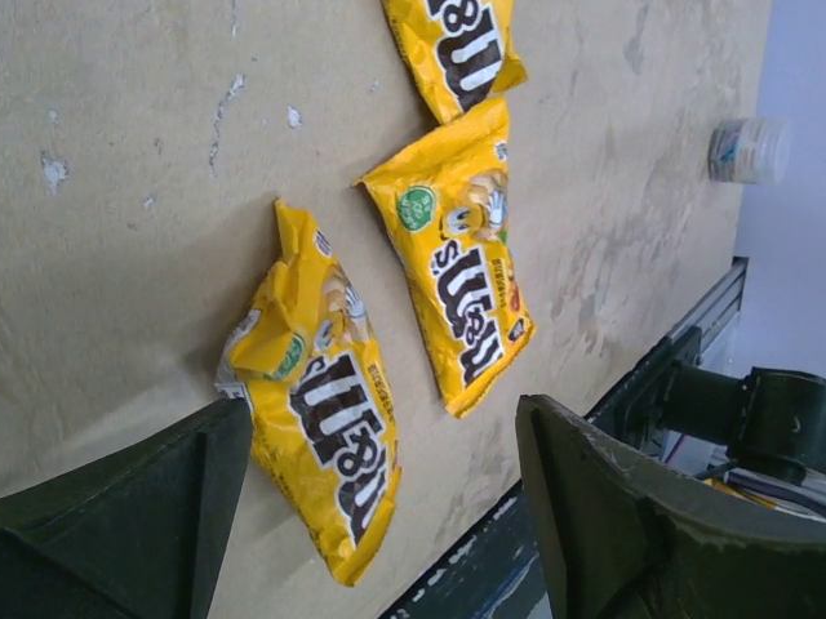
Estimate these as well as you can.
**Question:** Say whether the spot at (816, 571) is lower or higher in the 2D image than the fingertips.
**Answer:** lower

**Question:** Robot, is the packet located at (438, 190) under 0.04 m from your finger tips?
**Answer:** no

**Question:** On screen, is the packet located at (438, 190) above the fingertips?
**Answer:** yes

